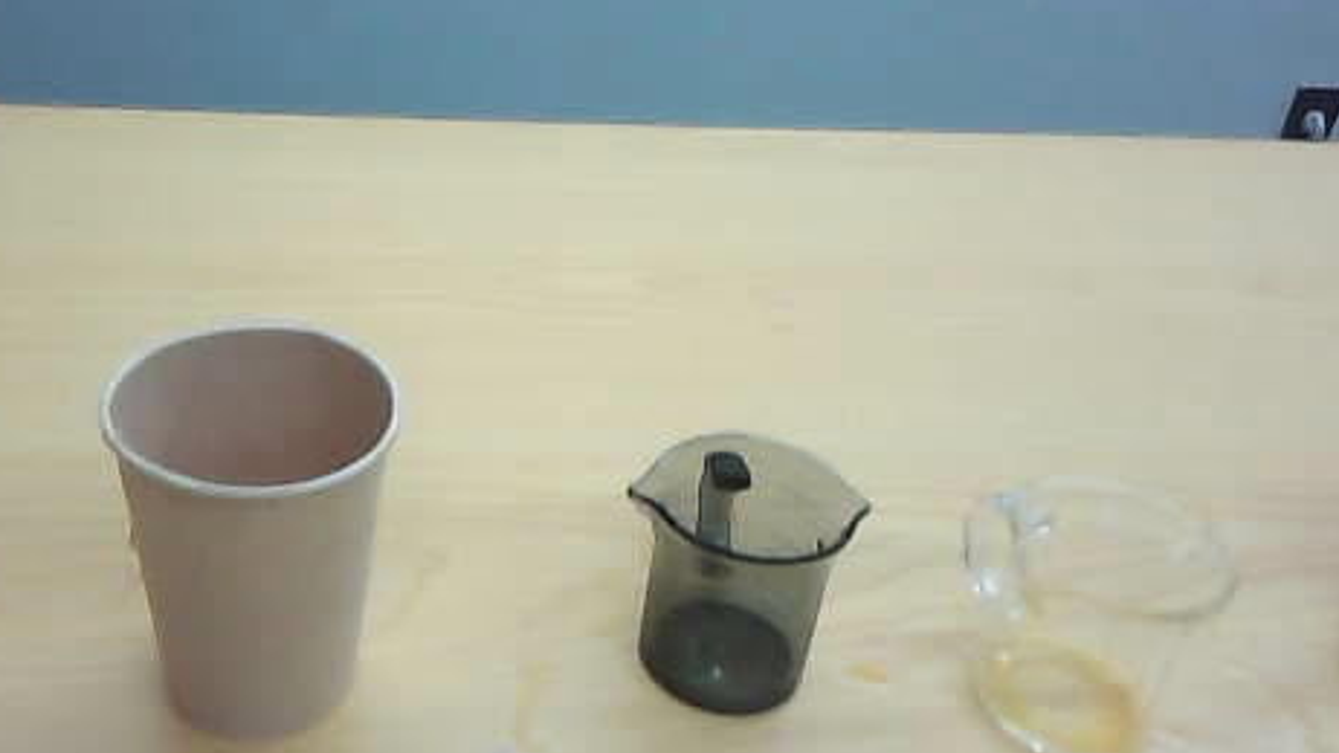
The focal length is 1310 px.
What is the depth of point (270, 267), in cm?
58.0
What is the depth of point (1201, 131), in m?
2.03
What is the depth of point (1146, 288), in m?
0.64
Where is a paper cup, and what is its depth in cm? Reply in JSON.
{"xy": [253, 525], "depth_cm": 30.6}
